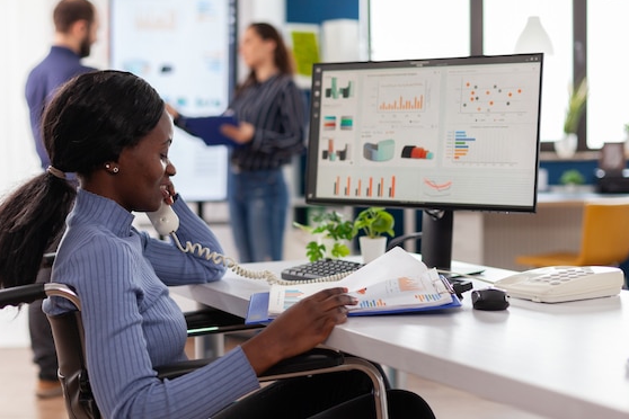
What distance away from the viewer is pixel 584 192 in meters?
5.03

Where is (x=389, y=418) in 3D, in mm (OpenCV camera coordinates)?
(127, 353, 1498)

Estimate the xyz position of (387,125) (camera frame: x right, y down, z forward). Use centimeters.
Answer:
(17, -19, 202)

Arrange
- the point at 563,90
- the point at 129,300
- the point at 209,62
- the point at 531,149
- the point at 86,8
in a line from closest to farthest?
the point at 129,300
the point at 531,149
the point at 86,8
the point at 209,62
the point at 563,90

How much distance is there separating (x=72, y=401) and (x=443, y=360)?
0.55 metres

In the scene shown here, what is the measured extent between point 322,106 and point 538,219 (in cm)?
345

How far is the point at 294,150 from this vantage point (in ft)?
12.9

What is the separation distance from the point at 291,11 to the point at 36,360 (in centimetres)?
288

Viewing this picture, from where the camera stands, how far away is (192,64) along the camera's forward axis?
13.9ft

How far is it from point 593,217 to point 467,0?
2045mm

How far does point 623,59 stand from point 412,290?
4382mm

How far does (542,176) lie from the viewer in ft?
17.1

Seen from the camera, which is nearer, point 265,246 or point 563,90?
point 265,246

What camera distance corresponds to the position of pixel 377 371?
53.6 inches

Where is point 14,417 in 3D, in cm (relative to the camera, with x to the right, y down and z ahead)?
(-109, 75, 320)

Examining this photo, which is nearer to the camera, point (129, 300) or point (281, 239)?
point (129, 300)

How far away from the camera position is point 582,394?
0.99 metres

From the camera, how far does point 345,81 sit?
2085mm

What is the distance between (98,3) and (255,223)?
4.58ft

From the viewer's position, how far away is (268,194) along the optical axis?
3974mm

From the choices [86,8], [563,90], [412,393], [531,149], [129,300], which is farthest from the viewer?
[563,90]

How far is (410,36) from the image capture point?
18.7 ft

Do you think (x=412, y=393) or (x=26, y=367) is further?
(x=26, y=367)
